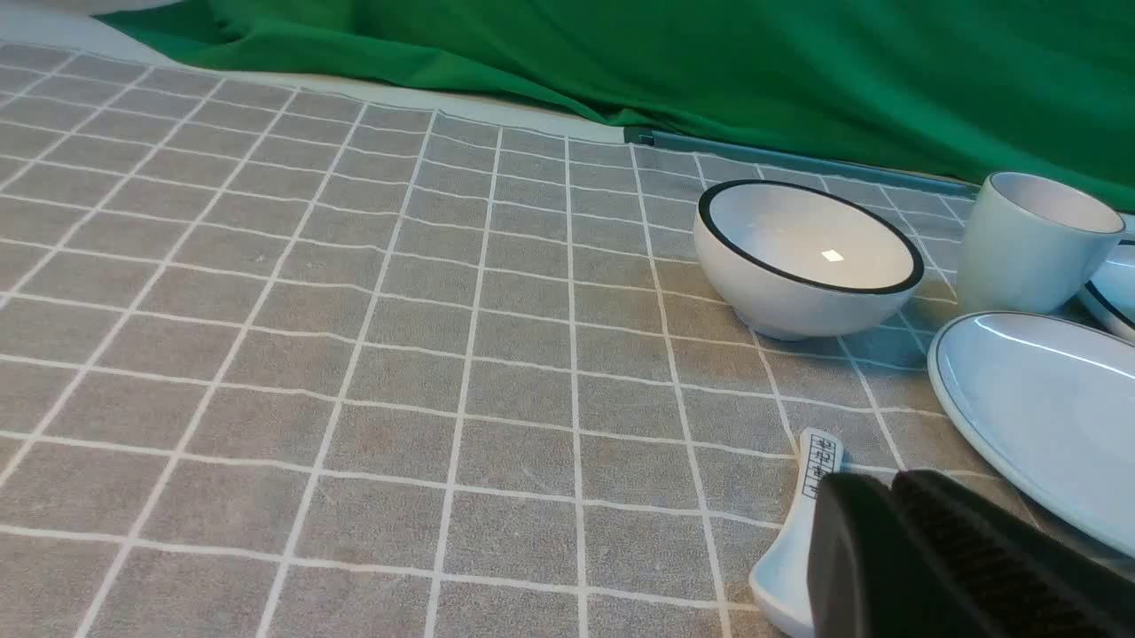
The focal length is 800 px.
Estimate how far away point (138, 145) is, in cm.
46.6
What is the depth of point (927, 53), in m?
0.608
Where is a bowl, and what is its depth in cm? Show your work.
Pixel: (817, 284)
Endpoints: (696, 248), (920, 280)
Size in the image = sqrt((920 - 696)^2 + (280 - 248)^2) = 226 px
Real size ≈ 10.6 cm
Depth = focal length * real size / size in the image = 800 * 10.6 / 226 = 37.5 cm
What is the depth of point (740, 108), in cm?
62.8
